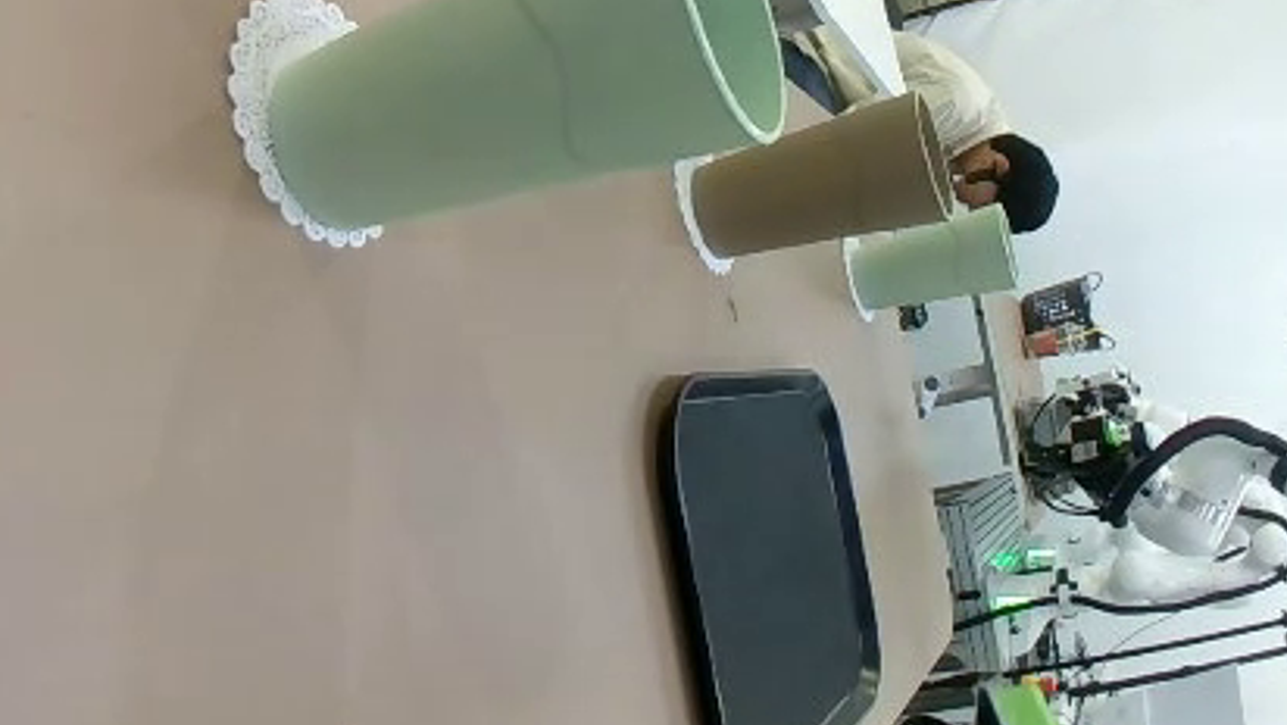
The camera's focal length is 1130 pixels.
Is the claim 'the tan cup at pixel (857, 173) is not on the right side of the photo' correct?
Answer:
no
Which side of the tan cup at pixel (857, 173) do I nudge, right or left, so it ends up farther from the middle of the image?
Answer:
left
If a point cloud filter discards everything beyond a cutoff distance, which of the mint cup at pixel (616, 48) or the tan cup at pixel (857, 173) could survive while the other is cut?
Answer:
the mint cup
